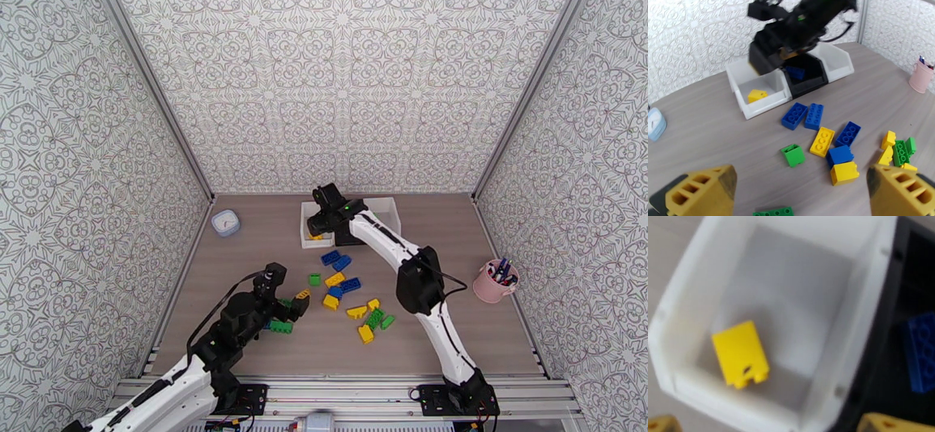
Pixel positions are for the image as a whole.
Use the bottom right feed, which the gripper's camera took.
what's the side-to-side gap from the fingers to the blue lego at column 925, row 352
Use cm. right: 12.9 centimetres
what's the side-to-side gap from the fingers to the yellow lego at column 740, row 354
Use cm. left: 2.6 centimetres
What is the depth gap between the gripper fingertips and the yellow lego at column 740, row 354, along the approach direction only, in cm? 8.5 centimetres
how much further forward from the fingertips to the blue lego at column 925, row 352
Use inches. 3.4 inches
